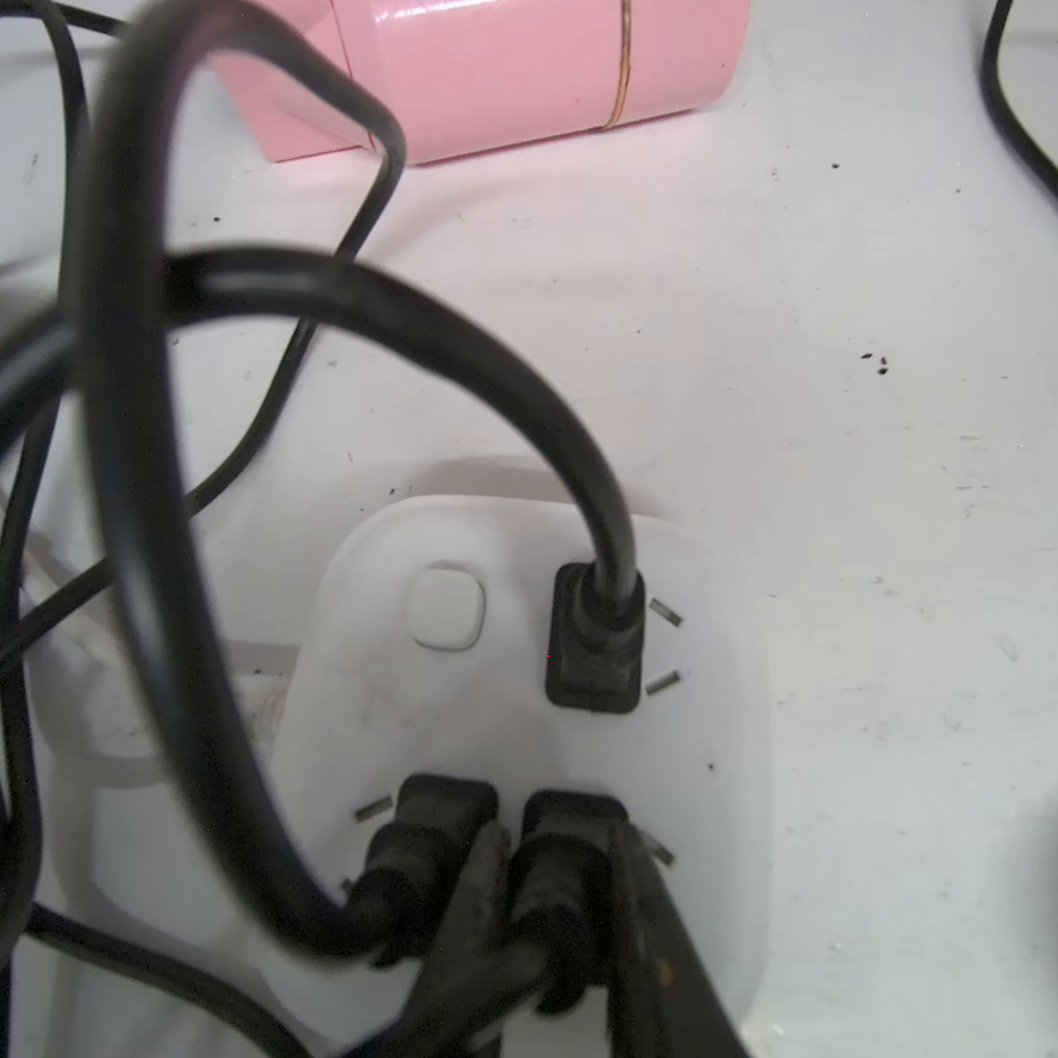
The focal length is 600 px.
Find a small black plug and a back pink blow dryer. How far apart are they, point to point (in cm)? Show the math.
Small black plug: at (596, 641), depth: about 11.2 cm
Back pink blow dryer: at (490, 75), depth: about 17.0 cm
Difference across the image: about 14.3 cm
Depth difference = 17.0 - 11.2 = 5.8 cm
Straight-line distance = sqrt(difference across the image^2 + depth difference^2) = sqrt(14.3^2 + 5.8^2) = 15.4 cm
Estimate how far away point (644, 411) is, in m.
0.173
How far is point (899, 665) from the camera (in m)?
0.148
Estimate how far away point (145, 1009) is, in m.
0.126
